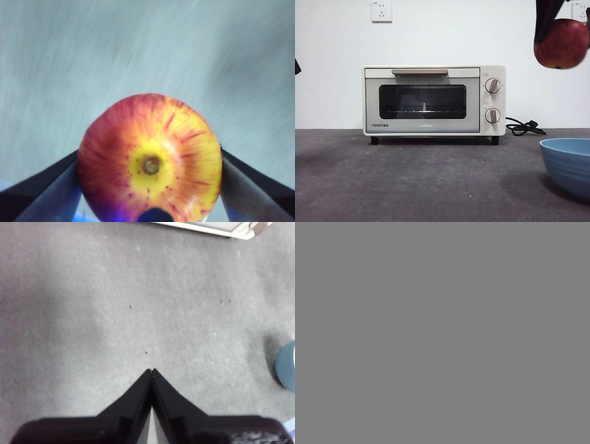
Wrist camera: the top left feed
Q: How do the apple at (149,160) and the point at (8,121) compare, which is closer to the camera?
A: the apple at (149,160)
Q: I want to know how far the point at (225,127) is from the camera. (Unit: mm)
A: 301 mm
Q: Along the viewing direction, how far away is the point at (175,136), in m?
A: 0.093 m
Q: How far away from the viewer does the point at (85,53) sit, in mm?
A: 342 mm
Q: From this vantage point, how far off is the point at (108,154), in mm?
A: 93 mm
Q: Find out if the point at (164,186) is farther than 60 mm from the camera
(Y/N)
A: Y
